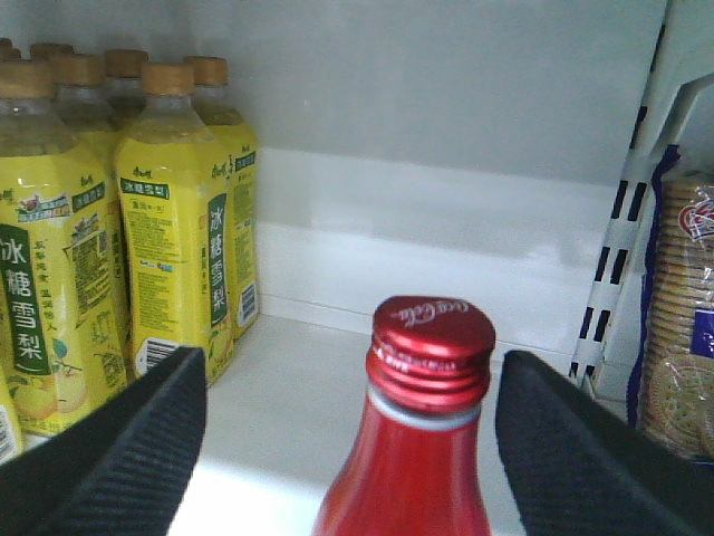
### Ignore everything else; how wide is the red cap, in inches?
about 1.0 in

